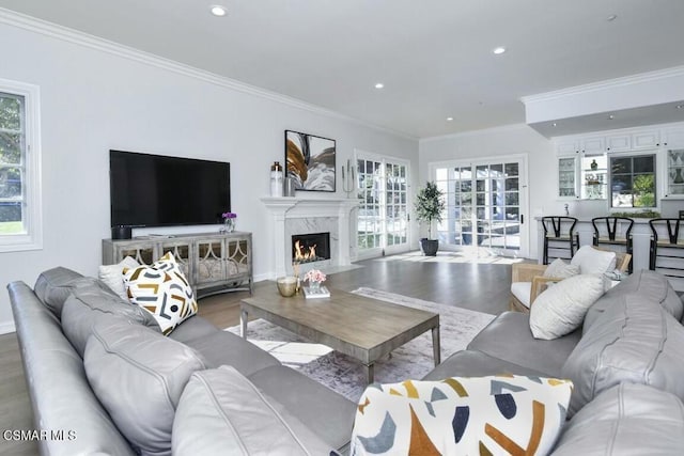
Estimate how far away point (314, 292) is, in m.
2.740
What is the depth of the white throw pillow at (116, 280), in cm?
203.9
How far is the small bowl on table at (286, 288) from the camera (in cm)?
273.5
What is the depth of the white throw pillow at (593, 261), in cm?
253.1
